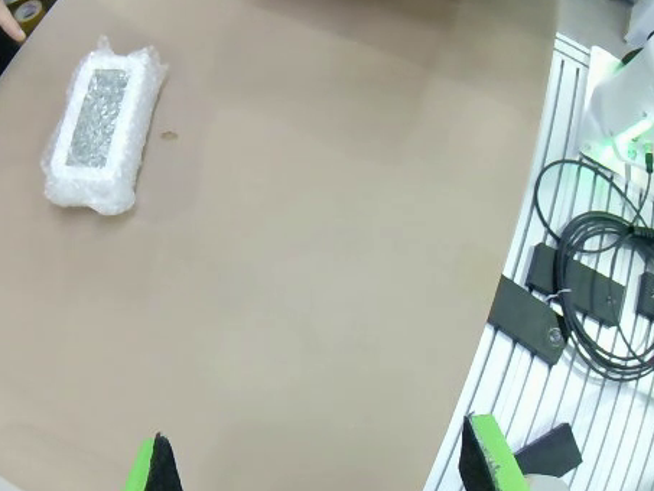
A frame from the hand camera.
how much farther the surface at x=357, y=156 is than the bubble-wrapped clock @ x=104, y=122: 68 mm
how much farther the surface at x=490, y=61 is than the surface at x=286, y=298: 107 mm
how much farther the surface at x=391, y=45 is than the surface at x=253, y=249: 87 mm
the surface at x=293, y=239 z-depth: 485 mm
